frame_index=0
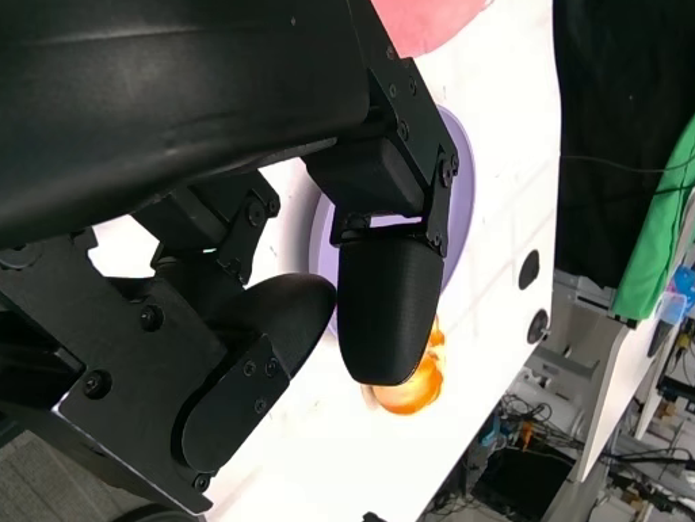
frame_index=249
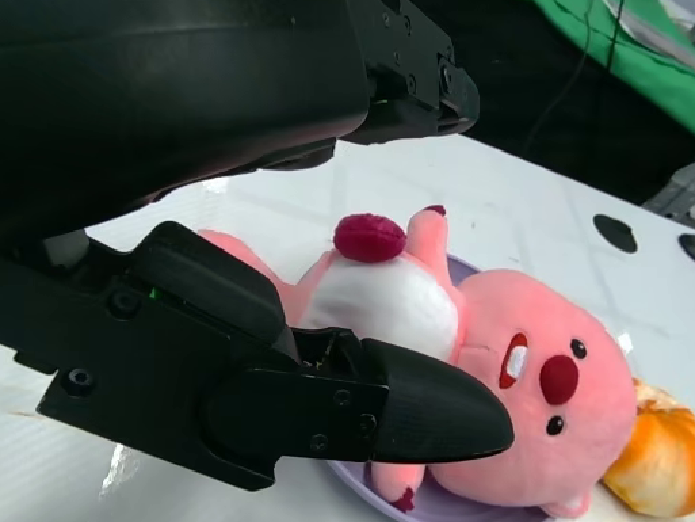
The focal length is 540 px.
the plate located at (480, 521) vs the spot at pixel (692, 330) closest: The plate located at (480, 521)
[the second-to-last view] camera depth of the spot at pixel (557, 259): 1074 mm
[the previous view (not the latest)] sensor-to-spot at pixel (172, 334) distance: 91 mm
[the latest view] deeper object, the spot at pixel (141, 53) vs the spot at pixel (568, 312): The spot at pixel (568, 312)
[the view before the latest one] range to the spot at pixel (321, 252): 360 mm
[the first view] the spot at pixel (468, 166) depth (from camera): 469 mm
